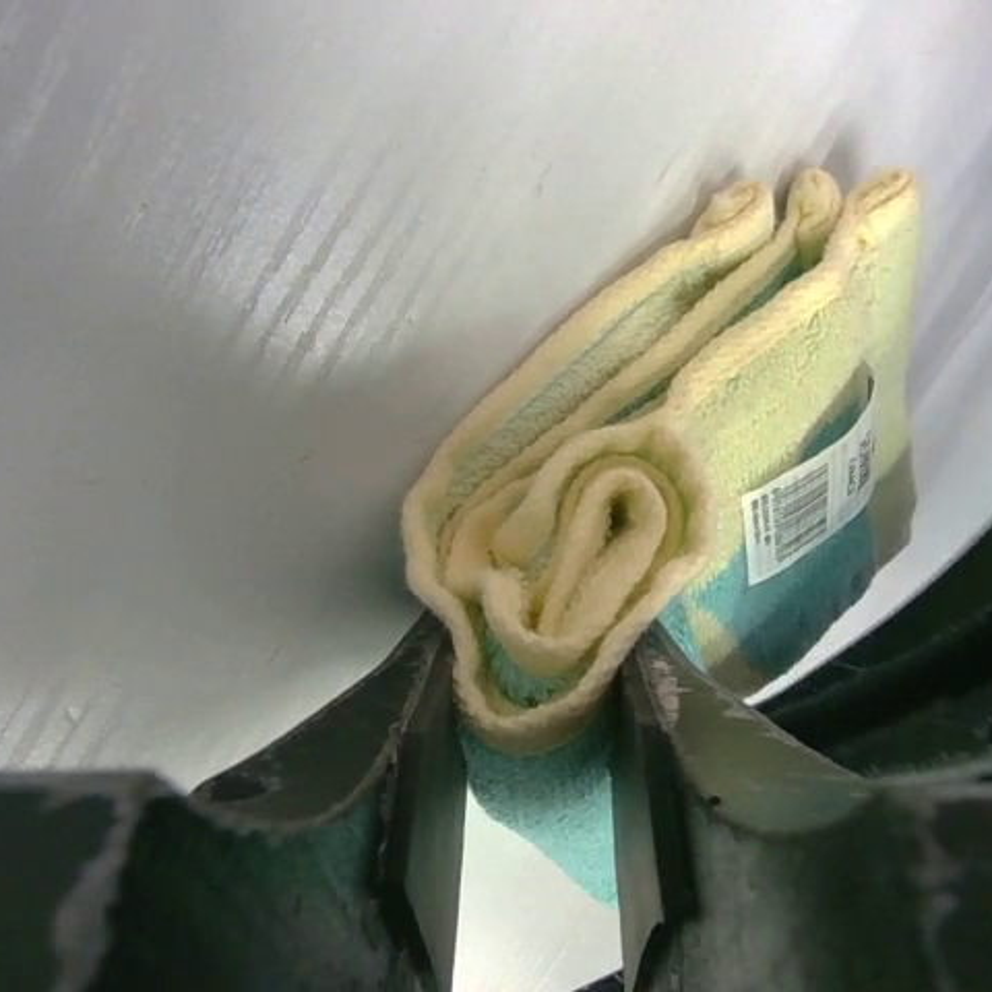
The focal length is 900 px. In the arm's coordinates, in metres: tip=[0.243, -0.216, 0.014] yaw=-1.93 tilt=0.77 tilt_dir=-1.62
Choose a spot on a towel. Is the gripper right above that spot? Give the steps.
Towel: pixel (641, 494)
Going straight down, the gripper lands at: (495, 577)
Gap right in the picture ≈ 0.007 m
Gap up in the picture ≈ 0.028 m
Picture right, in the arm's axes = (cos(yaw), sin(yaw)) = (cos(-1.93), sin(-1.93)) = (-0.352, -0.936)
Picture up, in the arm's axes = (-sin(yaw), cos(yaw)) = (0.936, -0.352)
Move = gap right × picture right + gap up × picture up = 0.007 × (-0.352, -0.936) + 0.028 × (0.936, -0.352) = (0.024, -0.016) m
Target = tip + move = (0.243, -0.216) + (0.024, -0.016) = (0.267, -0.232) m
Length of the move = √(0.024² + (-0.016)²) = 0.029 m
Lined up (within 0.02 m)? 0.029 ≥ 0.02, so no
